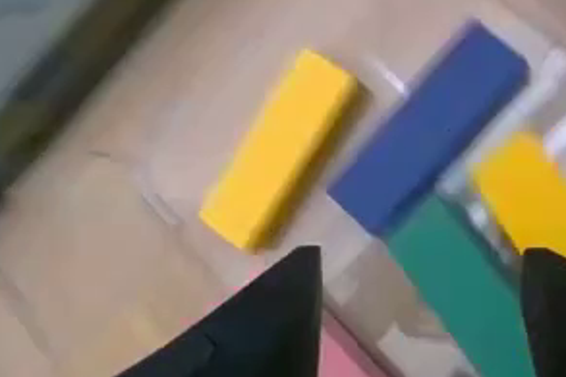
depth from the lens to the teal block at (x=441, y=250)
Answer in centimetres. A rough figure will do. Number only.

20

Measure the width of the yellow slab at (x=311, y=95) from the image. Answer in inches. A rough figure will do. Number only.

1

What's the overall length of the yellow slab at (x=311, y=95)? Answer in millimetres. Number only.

71

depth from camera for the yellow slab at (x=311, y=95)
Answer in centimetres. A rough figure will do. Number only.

22

